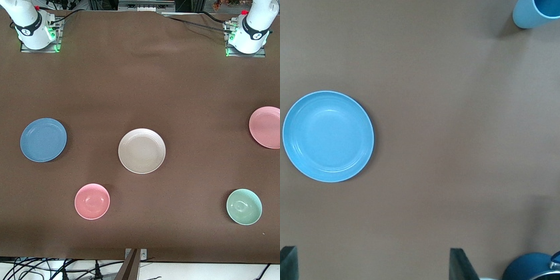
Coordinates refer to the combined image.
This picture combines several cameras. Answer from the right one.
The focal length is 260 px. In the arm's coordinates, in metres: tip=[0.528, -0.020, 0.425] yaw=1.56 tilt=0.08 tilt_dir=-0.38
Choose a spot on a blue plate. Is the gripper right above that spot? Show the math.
Blue plate: pixel (329, 136)
Spot straight below the gripper: (391, 150)
Offset right in the picture ~ -0.140 m
Offset up in the picture ~ 0.034 m
Picture right, in the arm's axes = (cos(yaw), sin(yaw)) = (cos(1.56), sin(1.56)) = (0.011, 1.000)
Picture up, in the arm's axes = (-sin(yaw), cos(yaw)) = (-1.000, 0.011)
Move = offset right * picture right + offset up * picture up = -0.140 * (0.011, 1.000) + 0.034 * (-1.000, 0.011) = (-0.036, -0.140) m
Target = tip + move = (0.528, -0.020) + (-0.036, -0.140) = (0.492, -0.160) m
Length of the move = sqrt((-0.036)**2 + (-0.140)**2) = 0.145 m
Lined up (within 0.02 m)? 0.145 >= 0.02, so no
